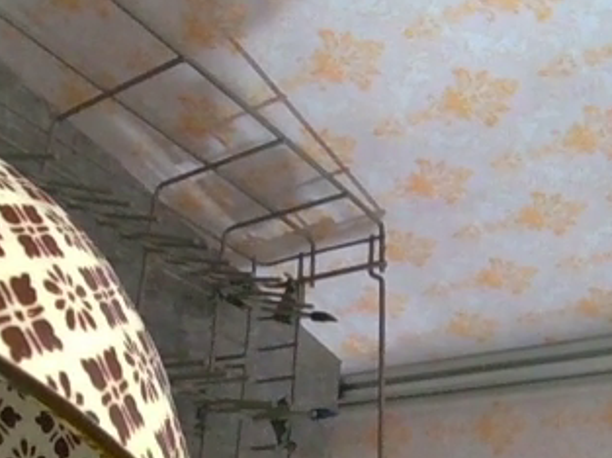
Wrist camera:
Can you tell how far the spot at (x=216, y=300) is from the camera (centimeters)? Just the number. 70.8
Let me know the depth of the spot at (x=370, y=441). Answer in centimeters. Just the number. 87.9
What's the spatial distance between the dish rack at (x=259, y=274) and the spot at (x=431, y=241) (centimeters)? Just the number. 16.6
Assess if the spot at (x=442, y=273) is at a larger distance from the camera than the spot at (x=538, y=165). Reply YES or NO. YES
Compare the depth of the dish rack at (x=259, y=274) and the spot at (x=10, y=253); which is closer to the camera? spot at (x=10, y=253)
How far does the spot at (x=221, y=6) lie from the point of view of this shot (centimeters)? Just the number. 51.9
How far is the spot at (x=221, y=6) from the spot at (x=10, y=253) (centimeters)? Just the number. 47.2
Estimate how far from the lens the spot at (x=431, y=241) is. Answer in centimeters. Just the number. 69.9
